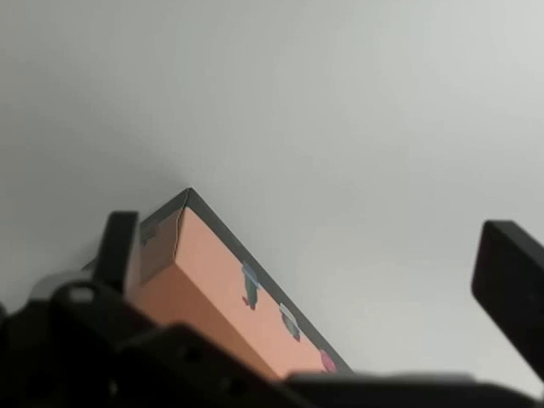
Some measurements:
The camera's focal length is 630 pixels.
The camera sees the box near column 224, row 268 at a depth of 0.422 meters.
The camera sees point column 198, row 387 at a depth of 0.085 meters.
The camera sees point column 520, row 118 at a depth of 0.465 meters.
The camera sees point column 446, row 357 at a depth of 0.543 meters.
The camera sees point column 338, row 146 at a depth of 0.466 meters.
The camera sees point column 381, row 293 at a depth of 0.517 meters.
